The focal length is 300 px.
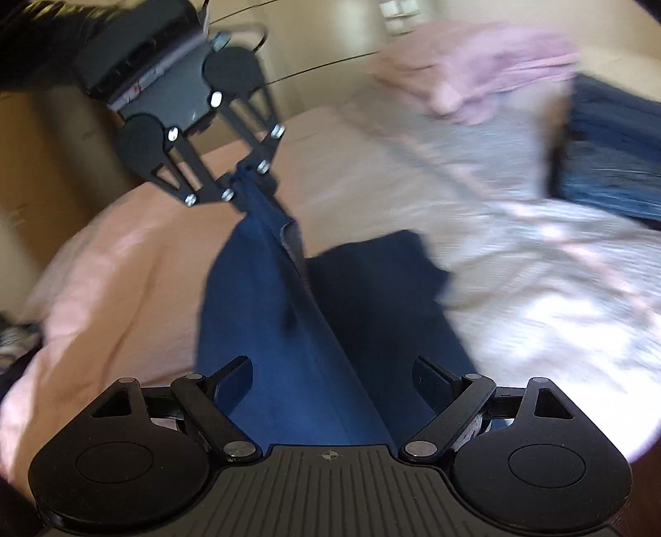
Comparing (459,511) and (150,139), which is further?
(150,139)

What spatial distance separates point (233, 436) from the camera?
0.06 m

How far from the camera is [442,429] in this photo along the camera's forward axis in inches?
2.51

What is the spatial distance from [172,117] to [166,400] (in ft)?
0.53

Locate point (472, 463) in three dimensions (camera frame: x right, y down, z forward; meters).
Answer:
(0.029, 0.035, 0.049)

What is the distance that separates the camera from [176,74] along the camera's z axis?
138 millimetres

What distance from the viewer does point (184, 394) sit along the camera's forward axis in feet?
0.26

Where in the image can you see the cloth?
(281,322)

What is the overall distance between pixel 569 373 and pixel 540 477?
21.2 cm

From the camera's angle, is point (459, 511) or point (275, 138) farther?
point (275, 138)

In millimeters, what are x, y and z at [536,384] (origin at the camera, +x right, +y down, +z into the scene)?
(66, 31, 77)

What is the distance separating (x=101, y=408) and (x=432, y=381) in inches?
4.34

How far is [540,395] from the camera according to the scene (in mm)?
73

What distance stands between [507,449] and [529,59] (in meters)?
0.76

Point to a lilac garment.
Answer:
(488, 70)

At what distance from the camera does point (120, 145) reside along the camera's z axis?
5.97 inches

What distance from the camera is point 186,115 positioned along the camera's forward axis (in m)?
0.15

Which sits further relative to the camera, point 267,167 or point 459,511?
point 267,167

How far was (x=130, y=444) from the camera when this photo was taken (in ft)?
0.17
